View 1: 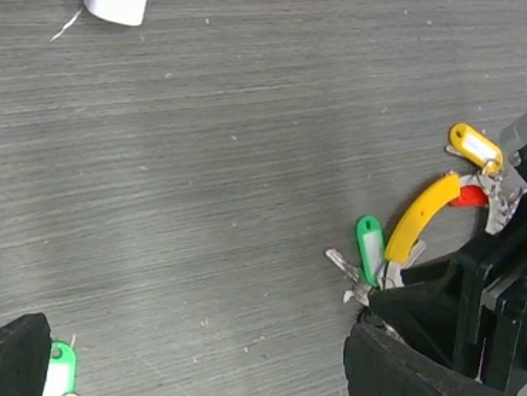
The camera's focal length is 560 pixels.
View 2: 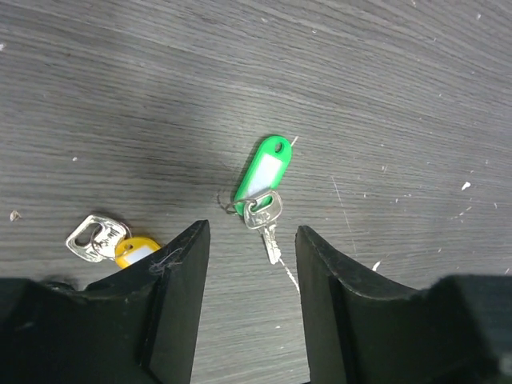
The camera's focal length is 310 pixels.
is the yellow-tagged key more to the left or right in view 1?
right

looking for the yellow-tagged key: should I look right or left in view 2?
left

